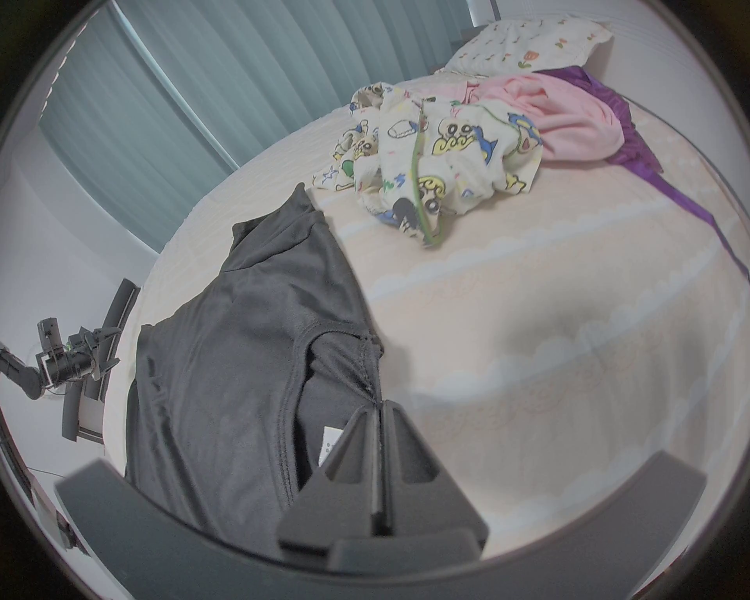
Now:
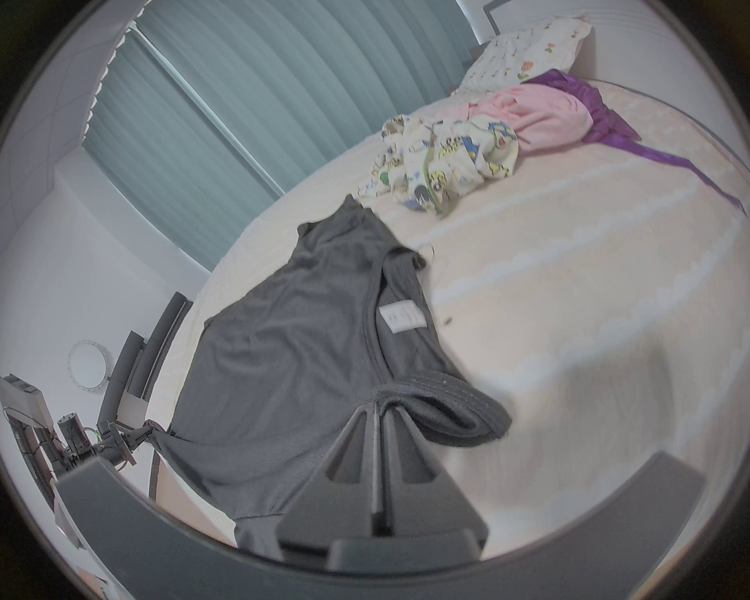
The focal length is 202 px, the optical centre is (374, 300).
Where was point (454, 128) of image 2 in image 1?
[458, 111]
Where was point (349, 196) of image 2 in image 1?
[301, 186]
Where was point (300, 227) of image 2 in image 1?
[235, 228]
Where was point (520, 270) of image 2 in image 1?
[543, 374]
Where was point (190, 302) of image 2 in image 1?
[137, 291]
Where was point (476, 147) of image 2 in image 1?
[490, 144]
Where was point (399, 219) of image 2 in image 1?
[363, 237]
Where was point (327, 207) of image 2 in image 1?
[275, 196]
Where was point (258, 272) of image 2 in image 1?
[192, 278]
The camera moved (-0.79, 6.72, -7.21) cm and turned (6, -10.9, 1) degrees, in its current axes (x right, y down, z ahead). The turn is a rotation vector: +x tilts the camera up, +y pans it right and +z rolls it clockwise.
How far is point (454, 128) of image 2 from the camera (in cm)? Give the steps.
Match in image 1: (458, 111)
Lens distortion: too large to triangulate
Depth by eye ~ 19.8 cm
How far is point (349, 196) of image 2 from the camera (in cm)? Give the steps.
Match in image 1: (301, 186)
Lens distortion: too large to triangulate
Depth by eye ~ 36.0 cm
